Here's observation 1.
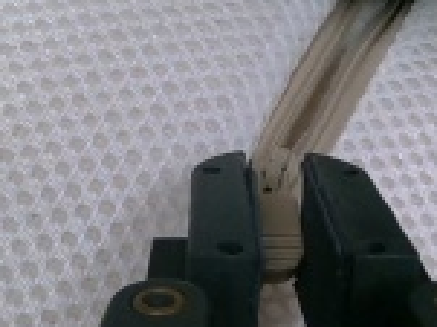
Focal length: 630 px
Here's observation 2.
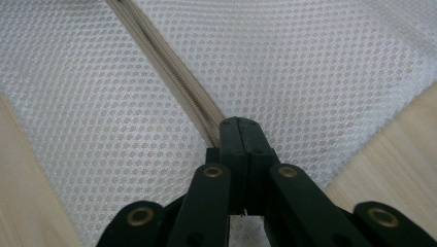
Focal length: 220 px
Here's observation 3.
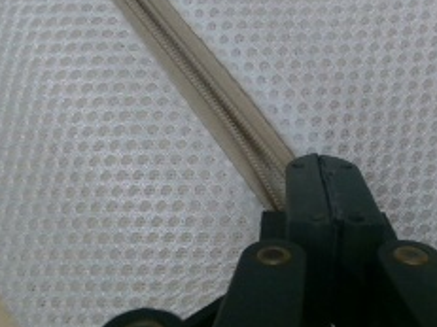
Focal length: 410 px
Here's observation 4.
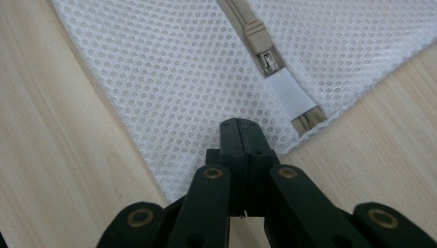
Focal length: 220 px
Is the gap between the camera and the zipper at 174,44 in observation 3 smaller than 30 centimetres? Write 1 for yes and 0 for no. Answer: 1
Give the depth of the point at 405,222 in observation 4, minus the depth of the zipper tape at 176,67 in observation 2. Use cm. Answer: -7.2 centimetres
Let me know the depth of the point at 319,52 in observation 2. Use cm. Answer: 12.4 centimetres
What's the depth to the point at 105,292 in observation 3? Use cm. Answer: 10.2 centimetres
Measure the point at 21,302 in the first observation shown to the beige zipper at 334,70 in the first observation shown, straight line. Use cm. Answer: 7.8 centimetres
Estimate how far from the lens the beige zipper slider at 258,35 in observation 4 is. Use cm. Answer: 11.8 centimetres
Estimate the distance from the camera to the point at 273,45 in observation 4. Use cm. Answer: 11.7 centimetres
